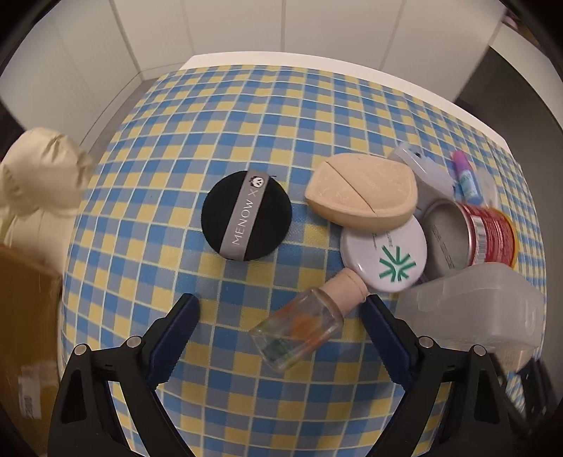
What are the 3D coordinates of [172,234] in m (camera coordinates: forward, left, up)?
(0.135, 0.073, 0.003)

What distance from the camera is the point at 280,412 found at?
0.340 ft

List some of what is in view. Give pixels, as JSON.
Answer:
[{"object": "bottle", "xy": [299, 330]}, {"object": "cardboard box", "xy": [25, 338]}, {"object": "red can", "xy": [489, 236]}, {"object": "frosted plastic container", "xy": [475, 309]}]

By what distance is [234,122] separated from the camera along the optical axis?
165mm

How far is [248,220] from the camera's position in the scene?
0.12 metres

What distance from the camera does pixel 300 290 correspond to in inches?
5.00

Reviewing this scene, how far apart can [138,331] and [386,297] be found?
167 millimetres

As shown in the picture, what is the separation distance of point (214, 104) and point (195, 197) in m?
0.10

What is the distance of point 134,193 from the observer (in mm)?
144

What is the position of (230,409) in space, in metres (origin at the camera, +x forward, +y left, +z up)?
(0.103, 0.031, -0.108)

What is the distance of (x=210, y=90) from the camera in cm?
18.1

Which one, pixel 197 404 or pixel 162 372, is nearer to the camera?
pixel 162 372

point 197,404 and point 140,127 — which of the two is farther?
point 140,127

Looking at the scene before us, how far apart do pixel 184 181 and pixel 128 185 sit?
0.185 feet

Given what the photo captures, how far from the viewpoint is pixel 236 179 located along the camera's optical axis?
133 mm

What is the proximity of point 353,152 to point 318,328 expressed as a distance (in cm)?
13.3

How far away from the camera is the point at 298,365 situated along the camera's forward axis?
0.373 ft

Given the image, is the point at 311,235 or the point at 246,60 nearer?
the point at 311,235
